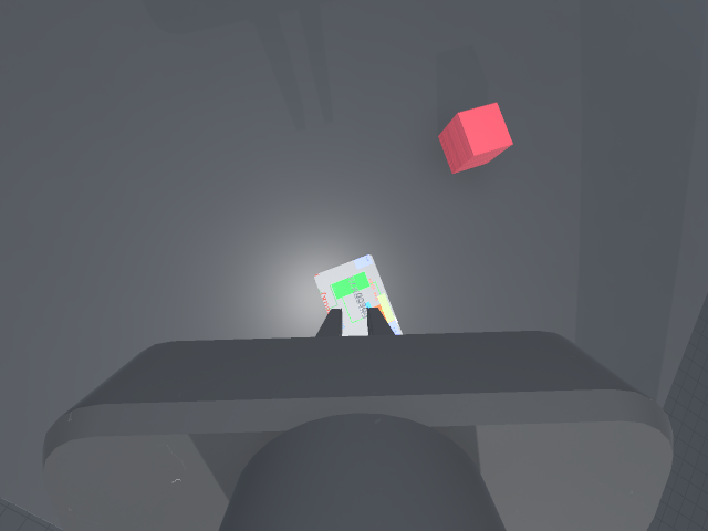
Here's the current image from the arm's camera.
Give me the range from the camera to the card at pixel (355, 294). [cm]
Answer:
24.9 centimetres
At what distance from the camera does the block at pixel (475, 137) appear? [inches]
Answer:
9.4 inches
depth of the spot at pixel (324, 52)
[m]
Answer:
0.267 metres
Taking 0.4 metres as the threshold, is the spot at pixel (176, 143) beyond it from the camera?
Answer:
no
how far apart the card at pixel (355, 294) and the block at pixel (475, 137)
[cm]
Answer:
16.4 centimetres
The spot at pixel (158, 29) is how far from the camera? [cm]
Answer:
24.6 centimetres
